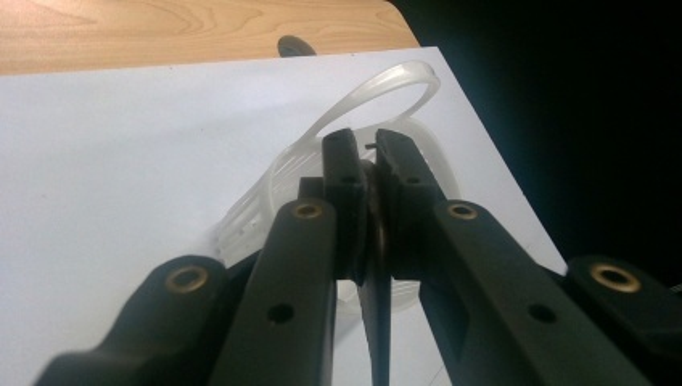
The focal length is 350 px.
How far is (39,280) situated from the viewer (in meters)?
0.16

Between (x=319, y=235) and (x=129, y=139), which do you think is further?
(x=129, y=139)

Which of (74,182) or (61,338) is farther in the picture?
(74,182)

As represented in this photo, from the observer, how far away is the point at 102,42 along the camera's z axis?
24.3 centimetres

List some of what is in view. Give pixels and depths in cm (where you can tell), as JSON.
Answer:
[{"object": "handle", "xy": [377, 86], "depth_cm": 14.3}, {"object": "thin wall", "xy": [375, 304]}]

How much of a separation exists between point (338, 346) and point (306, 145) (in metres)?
0.15

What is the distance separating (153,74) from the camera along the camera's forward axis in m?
0.23

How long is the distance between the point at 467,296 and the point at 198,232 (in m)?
0.19

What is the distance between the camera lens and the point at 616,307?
0.183ft

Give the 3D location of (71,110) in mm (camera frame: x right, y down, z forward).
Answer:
(-154, -47, 198)

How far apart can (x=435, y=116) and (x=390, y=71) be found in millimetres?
302

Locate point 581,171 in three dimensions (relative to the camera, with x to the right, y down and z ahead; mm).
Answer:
(384, -35, 553)

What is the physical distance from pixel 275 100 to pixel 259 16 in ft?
0.38

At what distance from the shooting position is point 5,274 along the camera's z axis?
0.514 feet

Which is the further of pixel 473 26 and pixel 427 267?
pixel 473 26

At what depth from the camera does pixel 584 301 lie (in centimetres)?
6.0

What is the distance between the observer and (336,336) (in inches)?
9.46

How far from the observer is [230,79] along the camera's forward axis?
27.1 cm
